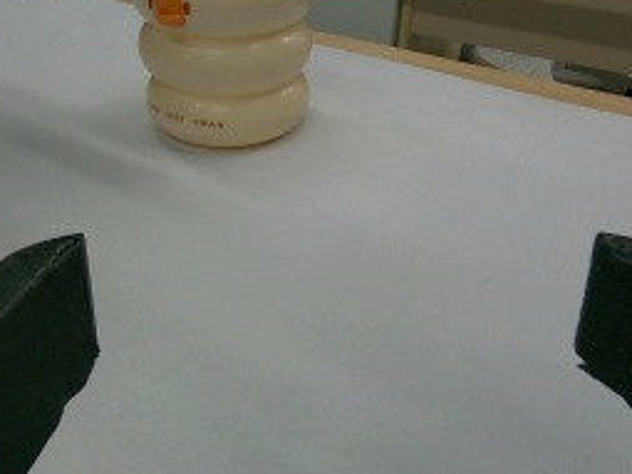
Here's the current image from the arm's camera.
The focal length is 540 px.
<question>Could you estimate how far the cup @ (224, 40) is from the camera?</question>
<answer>roughly 0.280 metres</answer>
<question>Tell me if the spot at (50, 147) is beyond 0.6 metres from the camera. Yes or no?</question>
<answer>no</answer>
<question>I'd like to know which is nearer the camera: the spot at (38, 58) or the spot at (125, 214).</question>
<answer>the spot at (125, 214)</answer>
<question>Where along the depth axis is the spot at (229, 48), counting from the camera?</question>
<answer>roughly 0.282 metres</answer>
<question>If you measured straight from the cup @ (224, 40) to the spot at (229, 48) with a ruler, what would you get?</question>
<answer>roughly 0.005 metres</answer>
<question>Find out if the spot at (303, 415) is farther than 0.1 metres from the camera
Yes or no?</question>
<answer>yes</answer>
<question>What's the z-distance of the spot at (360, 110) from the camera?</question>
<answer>roughly 0.370 metres</answer>
